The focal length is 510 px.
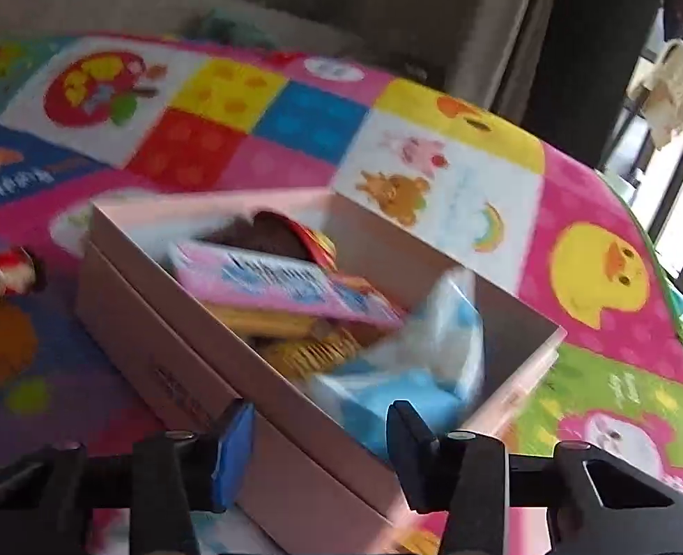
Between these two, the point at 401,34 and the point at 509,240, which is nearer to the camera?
the point at 509,240

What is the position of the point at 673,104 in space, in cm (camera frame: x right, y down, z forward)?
(95.0, -49.3, 120.3)

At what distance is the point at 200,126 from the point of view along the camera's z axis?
503mm

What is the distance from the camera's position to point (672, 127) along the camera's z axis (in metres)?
1.25

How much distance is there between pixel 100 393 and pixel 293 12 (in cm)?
120.8

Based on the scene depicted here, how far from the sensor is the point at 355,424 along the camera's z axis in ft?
0.54

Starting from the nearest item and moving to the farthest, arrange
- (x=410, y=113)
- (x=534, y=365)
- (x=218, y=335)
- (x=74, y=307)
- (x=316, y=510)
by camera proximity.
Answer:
(x=316, y=510)
(x=218, y=335)
(x=534, y=365)
(x=74, y=307)
(x=410, y=113)

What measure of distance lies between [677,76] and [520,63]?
2.502ft

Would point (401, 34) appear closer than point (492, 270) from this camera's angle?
No

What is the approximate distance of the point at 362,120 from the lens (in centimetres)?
53.0

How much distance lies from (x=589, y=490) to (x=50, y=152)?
1.731 feet

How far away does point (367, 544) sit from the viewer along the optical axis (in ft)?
0.47

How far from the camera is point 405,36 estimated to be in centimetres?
126.4

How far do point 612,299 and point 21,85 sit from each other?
706mm

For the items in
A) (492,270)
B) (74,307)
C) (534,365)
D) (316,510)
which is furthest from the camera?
(492,270)

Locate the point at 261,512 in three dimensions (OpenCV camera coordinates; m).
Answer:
(-0.030, 0.090, 0.182)

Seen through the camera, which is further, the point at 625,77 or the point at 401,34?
the point at 401,34

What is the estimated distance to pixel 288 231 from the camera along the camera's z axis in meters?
0.29

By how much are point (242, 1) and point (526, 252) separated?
3.408 ft

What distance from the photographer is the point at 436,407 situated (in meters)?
0.18

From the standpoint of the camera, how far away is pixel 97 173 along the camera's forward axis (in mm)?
441

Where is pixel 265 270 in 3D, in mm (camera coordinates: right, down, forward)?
(-37, -4, 249)

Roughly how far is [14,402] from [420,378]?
0.576ft
